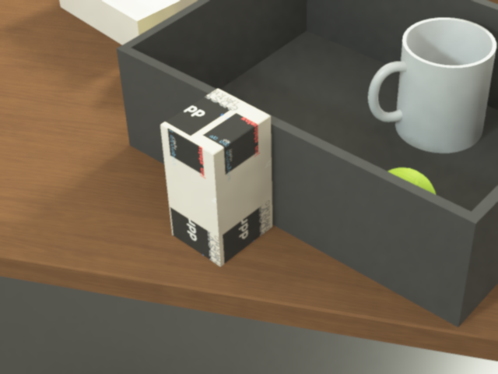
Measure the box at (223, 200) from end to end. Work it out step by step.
Actual span ≈ 15.4 cm
Edges: (212, 92), (230, 259)
Span in pixels = √((230 − 212)² + (259 − 92)²) = 168 px
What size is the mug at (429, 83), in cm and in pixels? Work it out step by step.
Actual span ≈ 13.5 cm
Edges: (419, 148), (441, 18)
Span in pixels = √((441 − 419)² + (148 − 18)²) = 132 px
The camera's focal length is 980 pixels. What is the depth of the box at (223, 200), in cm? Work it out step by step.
Distance from the camera = focal length × actual span ÷ span in pixels = 980 × 15.4 ÷ 168 = 89.8 cm
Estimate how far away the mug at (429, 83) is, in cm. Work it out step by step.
Distance from the camera = focal length × actual span ÷ span in pixels = 980 × 13.5 ÷ 132 = 100.2 cm
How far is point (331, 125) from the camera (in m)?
1.042
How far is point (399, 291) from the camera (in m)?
0.855
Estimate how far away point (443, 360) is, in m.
1.612
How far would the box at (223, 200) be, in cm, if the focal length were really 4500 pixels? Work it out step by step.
Distance from the camera = focal length × actual span ÷ span in pixels = 4500 × 15.4 ÷ 168 = 412.5 cm
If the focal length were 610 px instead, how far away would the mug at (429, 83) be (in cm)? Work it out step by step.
Distance from the camera = focal length × actual span ÷ span in pixels = 610 × 13.5 ÷ 132 = 62.4 cm
